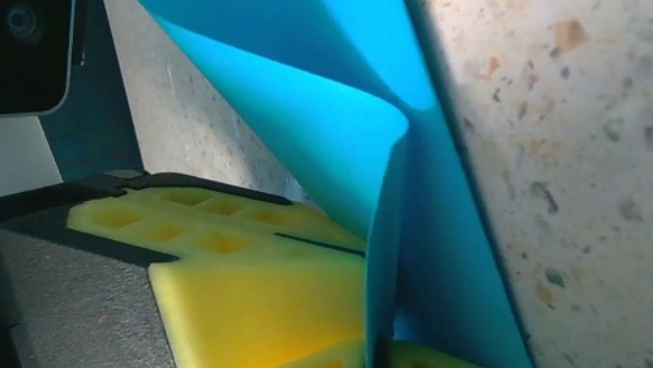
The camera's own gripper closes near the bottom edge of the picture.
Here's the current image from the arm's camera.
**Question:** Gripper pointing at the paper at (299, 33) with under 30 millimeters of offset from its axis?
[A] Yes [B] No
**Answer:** [B] No

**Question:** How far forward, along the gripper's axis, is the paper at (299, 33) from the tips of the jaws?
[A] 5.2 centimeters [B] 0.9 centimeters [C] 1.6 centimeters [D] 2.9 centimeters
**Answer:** [D] 2.9 centimeters

